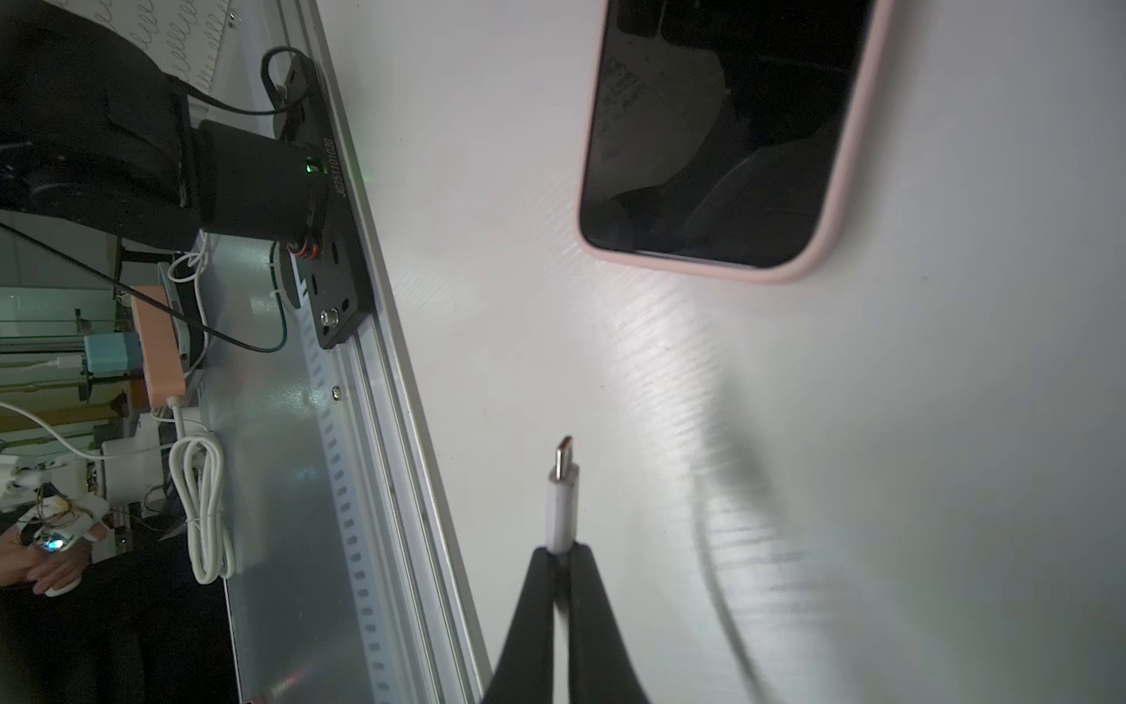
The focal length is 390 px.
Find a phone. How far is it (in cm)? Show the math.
Location: (733, 98)
Edges: (592, 110), (858, 145)
Span in the image = √((858 − 592)² + (145 − 110)²) = 268 px
True span ≈ 7.5 cm
Depth = focal length × true span / span in the image = 390 × 7.5 / 268 = 10.9 cm
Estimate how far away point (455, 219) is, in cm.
19.3
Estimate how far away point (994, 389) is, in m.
0.08
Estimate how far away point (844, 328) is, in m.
0.10
